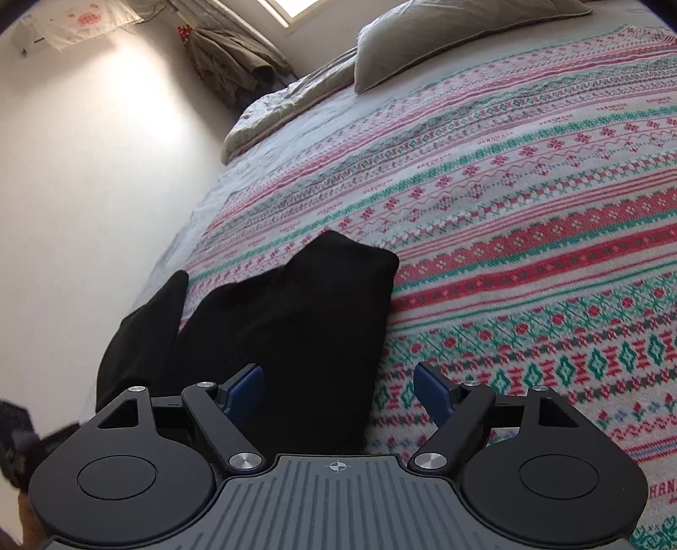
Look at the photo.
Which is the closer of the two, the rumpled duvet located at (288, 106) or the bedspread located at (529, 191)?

It looks like the bedspread is nearer.

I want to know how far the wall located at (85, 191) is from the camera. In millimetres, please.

Roughly 1075 mm from the viewpoint.

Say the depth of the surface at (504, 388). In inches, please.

The camera is 5.4 in from the surface at (504, 388).

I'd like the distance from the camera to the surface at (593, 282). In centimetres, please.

Estimated at 13.1 cm.

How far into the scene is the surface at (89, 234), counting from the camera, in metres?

It's roughly 1.084 m from the lens.

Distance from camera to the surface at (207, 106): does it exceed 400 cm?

No.

